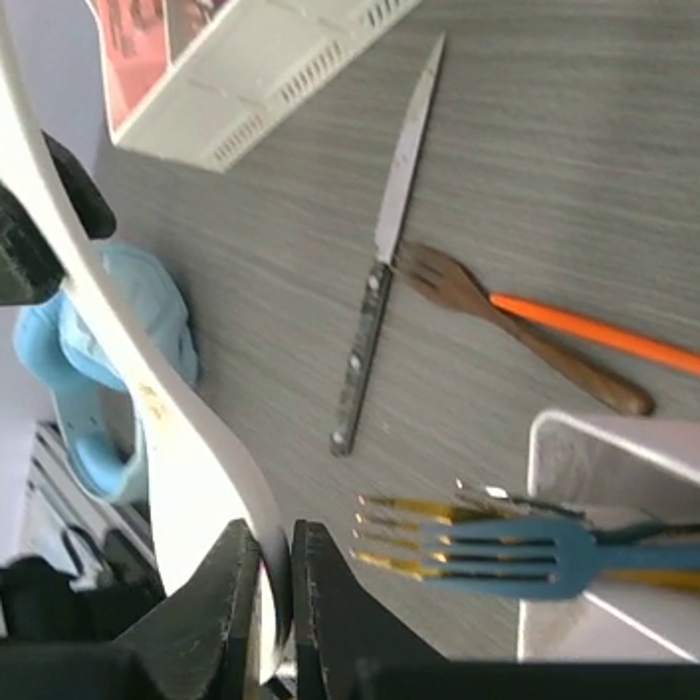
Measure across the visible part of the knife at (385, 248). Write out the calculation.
Actual size ~ 22.0 cm
Edges: (340, 454), (426, 63)
Size in pixels = sqrt((426 - 340)**2 + (454 - 63)**2) = 400 px
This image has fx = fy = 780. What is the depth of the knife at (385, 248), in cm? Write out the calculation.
Depth = focal length * actual size / size in pixels = 780 * 22.0 / 400 = 42.9 cm
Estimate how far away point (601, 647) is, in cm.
24.8
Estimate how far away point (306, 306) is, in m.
0.493
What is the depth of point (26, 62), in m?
0.695
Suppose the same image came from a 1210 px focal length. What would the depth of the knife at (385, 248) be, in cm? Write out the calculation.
Depth = focal length * actual size / size in pixels = 1210 * 22.0 / 400 = 66.5 cm
